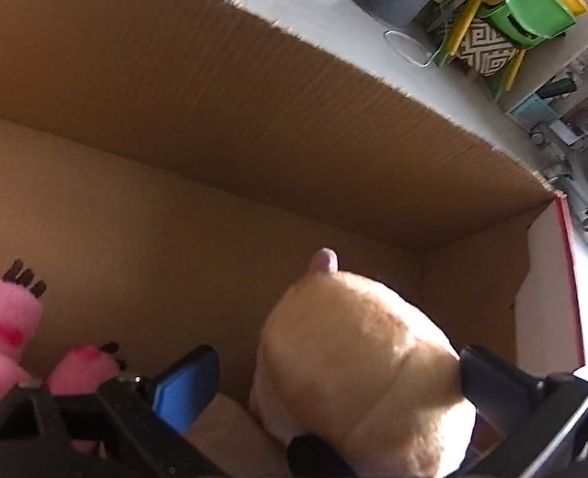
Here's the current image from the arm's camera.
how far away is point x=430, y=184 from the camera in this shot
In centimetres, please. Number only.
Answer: 22.1
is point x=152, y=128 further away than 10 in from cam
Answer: No.
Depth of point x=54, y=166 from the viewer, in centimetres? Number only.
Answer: 19.8
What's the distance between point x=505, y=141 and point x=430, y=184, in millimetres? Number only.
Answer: 1482
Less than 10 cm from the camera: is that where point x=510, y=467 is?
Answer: Yes.
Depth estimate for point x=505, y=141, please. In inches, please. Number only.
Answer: 58.7
